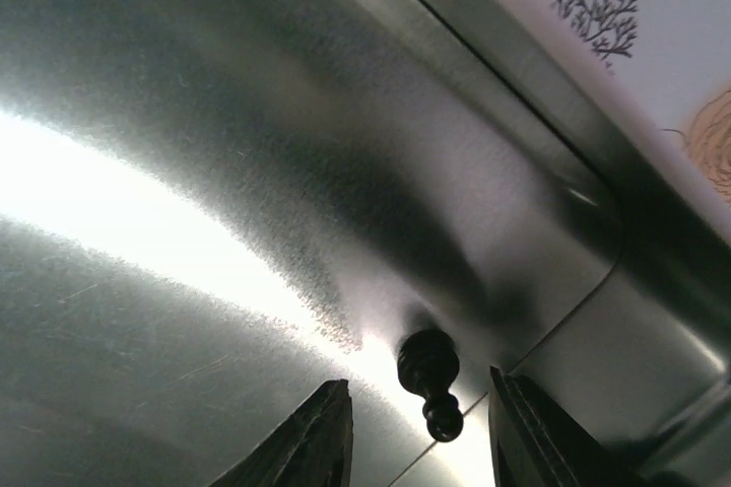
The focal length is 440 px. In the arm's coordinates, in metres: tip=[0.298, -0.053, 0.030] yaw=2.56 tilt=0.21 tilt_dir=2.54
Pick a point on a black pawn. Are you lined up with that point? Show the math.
Black pawn: pixel (430, 380)
Going straight down, the gripper lands at: (420, 366)
Offset right in the image: about 0.002 m
Offset up in the image: about -0.003 m
Image right, in the arm's axes = (cos(yaw), sin(yaw)) = (cos(2.56), sin(2.56)) = (-0.836, 0.549)
Image up, in the arm's axes = (-sin(yaw), cos(yaw)) = (-0.549, -0.836)
Move = offset right * image right + offset up * image up = 0.002 * (-0.836, 0.549) + (-0.003) * (-0.549, -0.836) = (0.000, 0.004) m
New position = tip + move = (0.298, -0.053) + (0.000, 0.004) = (0.298, -0.049) m
Length of the move = sqrt(0.000^2 + 0.004^2) = 0.004 m
Lined up (within 0.02 m)? 0.004 < 0.02, so yes
